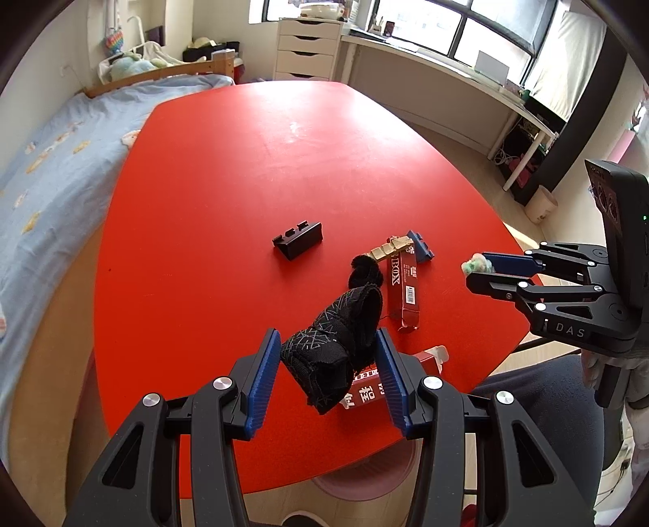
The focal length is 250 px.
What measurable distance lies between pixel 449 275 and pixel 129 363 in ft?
0.998

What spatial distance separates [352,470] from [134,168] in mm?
723

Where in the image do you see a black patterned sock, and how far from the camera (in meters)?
(333, 349), 0.107 meters

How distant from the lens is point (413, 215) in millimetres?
275

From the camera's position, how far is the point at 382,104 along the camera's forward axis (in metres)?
1.583

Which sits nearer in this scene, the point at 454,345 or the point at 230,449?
the point at 230,449

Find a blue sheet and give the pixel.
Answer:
[49, 162]

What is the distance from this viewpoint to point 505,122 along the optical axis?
1.324m

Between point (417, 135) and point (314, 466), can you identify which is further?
point (417, 135)

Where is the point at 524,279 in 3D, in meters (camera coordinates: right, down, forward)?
(0.141, 0.003, 0.138)

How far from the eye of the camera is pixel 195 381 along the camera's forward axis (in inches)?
5.81

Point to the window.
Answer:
(420, 24)

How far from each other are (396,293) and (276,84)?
1.982 feet

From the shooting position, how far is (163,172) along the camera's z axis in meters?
0.257

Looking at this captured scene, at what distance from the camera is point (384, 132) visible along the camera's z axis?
15.36 inches

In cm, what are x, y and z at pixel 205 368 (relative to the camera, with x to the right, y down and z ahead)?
(-8.7, 6.8, 15.5)

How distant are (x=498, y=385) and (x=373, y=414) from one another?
1.011 feet

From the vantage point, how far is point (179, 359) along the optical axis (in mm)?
153

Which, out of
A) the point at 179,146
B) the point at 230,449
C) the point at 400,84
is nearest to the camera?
the point at 230,449

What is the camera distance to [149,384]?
137mm

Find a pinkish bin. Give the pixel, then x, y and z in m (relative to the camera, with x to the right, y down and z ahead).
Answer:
(365,474), at (0.082, 0.432, 0.405)

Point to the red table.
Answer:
[243, 162]
